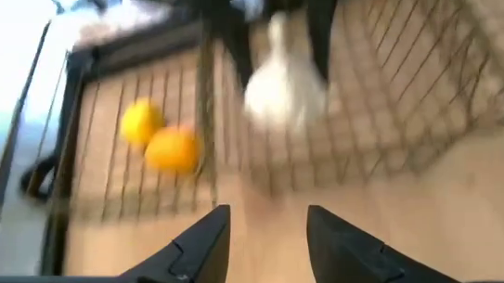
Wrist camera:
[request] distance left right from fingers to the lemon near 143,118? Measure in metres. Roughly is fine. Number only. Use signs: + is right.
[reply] -0.14
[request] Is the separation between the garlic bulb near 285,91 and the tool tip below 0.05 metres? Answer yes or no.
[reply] no
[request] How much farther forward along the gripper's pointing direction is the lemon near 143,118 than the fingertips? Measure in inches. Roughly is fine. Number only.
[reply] 11
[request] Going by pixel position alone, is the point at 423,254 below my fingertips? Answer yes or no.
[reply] yes
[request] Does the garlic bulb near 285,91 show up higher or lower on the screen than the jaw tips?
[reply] higher
